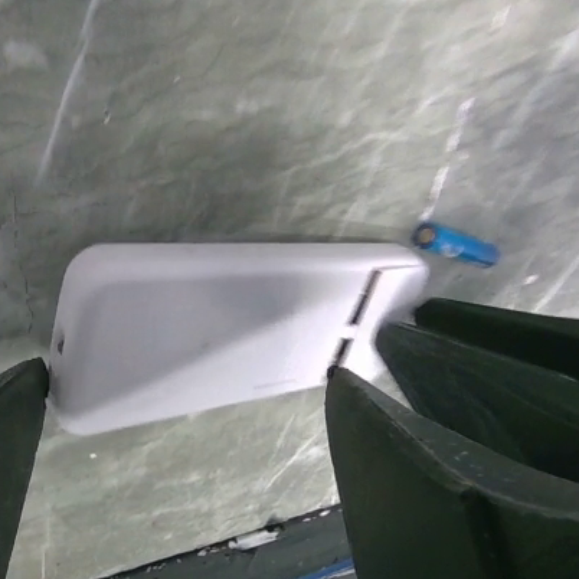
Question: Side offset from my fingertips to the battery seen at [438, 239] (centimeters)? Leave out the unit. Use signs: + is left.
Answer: -9.0

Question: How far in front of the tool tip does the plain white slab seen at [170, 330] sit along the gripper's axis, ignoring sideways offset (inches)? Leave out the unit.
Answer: 0.5

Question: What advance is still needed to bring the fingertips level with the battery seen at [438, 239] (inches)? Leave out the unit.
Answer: 2.8

